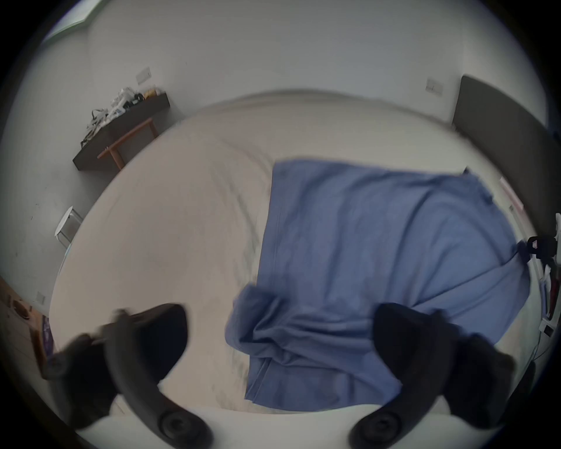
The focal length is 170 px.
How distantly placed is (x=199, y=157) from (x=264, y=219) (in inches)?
12.01

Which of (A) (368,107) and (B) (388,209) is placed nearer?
(B) (388,209)

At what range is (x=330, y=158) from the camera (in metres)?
0.329

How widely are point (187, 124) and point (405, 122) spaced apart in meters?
1.072

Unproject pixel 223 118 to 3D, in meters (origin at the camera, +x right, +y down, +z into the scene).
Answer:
(-0.249, -0.467, 0.605)

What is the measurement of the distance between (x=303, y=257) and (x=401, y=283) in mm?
133

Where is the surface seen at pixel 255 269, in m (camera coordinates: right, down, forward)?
(-0.031, 0.054, 0.197)

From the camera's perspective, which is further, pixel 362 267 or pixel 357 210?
pixel 357 210

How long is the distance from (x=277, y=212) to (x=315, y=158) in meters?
0.169

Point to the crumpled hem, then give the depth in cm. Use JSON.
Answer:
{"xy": [273, 331], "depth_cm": 14.9}

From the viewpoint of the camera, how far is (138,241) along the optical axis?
0.787ft

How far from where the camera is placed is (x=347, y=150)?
347 millimetres

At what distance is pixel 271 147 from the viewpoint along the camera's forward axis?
0.375 m

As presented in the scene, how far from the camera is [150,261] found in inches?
8.37

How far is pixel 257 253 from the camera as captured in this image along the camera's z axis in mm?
209

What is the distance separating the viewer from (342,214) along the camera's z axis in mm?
236

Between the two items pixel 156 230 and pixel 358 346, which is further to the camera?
pixel 156 230

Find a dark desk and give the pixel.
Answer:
[121,131]

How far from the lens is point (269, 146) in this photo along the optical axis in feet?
1.246
